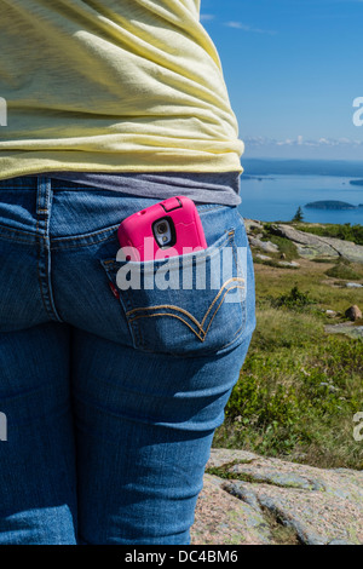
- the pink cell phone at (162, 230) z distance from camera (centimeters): 76.3
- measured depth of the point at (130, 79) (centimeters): 74.4
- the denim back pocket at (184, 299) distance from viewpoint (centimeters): 76.2
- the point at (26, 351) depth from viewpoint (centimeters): 81.9
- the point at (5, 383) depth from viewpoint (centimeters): 81.5
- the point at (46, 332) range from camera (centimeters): 83.2
